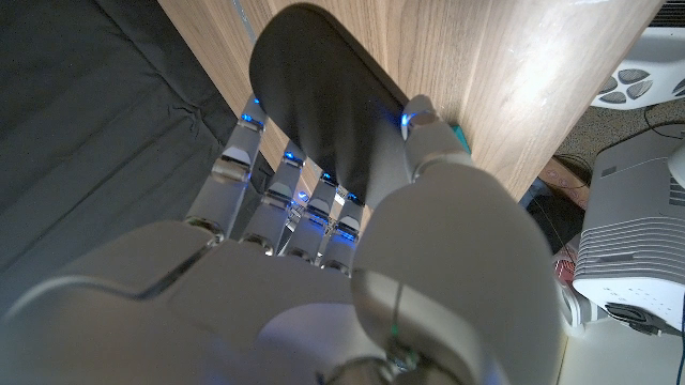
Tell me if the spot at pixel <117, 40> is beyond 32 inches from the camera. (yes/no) no
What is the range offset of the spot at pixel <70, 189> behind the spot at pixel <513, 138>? 10.8 inches, approximately.
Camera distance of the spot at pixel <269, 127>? Roughly 25.7 inches.
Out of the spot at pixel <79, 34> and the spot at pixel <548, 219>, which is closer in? Pretty sure it's the spot at pixel <79, 34>.
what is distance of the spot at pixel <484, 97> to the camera The spot at pixel <484, 97> sits about 11.1 inches away.
